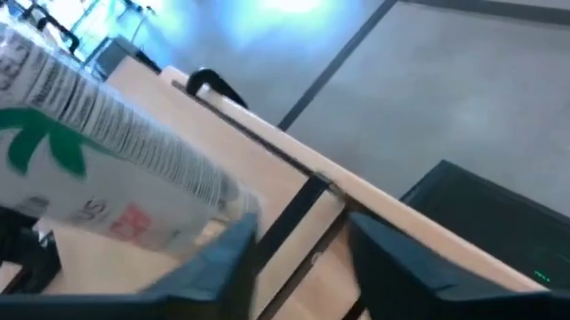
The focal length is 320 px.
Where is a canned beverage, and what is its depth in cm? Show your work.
Position in the image: (77, 161)
Edges: (40, 215), (123, 101)
Size in the image = sqrt((123 - 40)^2 + (215 - 101)^2) = 141 px
Real size ≈ 5.5 cm
Distance from the camera = focal length * real size / size in the image = 320 * 5.5 / 141 = 12.5 cm
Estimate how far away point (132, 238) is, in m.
0.152
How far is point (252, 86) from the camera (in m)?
1.920
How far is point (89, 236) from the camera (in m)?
0.296
